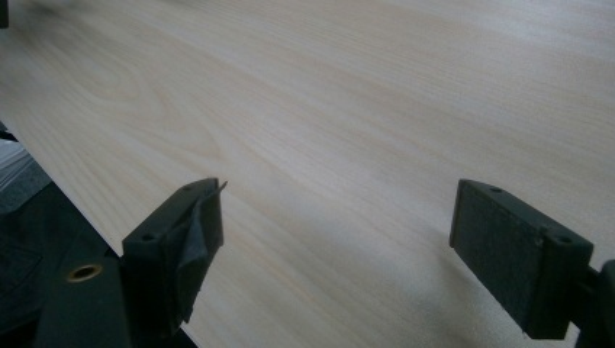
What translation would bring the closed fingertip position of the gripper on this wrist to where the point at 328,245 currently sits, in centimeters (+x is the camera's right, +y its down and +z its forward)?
(0.0, 2.0, 1.1)

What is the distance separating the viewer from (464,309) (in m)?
0.104

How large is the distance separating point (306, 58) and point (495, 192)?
122 mm

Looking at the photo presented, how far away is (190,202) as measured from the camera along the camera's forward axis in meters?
0.078

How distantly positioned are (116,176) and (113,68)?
0.281 ft

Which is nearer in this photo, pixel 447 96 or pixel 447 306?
pixel 447 306

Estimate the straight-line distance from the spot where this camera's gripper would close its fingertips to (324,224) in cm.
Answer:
2.0

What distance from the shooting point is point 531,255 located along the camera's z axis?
2.62 inches

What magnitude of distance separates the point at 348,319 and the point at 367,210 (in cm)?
4.1

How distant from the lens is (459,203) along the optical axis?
3.60 inches

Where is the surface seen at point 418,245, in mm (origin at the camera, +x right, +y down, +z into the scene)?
(42, 26, 116)

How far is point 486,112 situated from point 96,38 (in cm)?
25.6

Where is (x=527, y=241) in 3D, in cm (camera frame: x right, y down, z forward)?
(4.8, 1.4, 6.7)

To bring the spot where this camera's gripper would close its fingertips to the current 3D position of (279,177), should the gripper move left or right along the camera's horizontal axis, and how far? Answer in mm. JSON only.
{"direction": "left", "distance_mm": 21}

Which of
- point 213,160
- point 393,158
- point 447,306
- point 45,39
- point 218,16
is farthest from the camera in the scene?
point 45,39

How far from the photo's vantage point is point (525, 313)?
6.8 centimetres

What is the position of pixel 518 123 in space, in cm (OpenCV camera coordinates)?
(8.8, -2.1, 12.9)

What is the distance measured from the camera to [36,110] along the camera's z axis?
20.3 cm

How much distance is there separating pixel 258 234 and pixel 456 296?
0.077m

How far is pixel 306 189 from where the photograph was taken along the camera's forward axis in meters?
0.137

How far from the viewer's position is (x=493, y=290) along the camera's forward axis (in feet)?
0.255

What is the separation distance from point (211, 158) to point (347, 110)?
2.78 inches

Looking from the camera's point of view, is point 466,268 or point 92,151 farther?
point 92,151

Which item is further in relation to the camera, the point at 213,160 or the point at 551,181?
the point at 213,160

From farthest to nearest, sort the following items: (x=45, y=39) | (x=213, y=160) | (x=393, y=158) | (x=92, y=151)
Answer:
(x=45, y=39), (x=92, y=151), (x=213, y=160), (x=393, y=158)

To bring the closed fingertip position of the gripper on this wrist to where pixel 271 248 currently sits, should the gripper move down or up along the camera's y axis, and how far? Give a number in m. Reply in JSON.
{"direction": "down", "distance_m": 0.022}

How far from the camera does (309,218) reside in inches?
5.14
